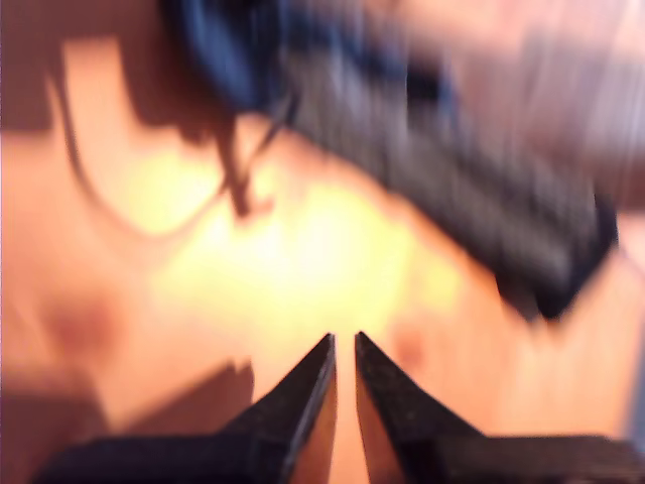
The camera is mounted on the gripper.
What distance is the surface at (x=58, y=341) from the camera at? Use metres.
roughly 0.188 metres
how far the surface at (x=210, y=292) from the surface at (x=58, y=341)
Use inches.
roughly 2.5 inches
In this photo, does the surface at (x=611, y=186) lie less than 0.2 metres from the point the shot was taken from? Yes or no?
no
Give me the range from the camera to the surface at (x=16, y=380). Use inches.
roughly 7.1 inches
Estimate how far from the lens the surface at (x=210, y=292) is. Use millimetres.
roughly 210 millimetres
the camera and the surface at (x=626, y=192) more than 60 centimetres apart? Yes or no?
no
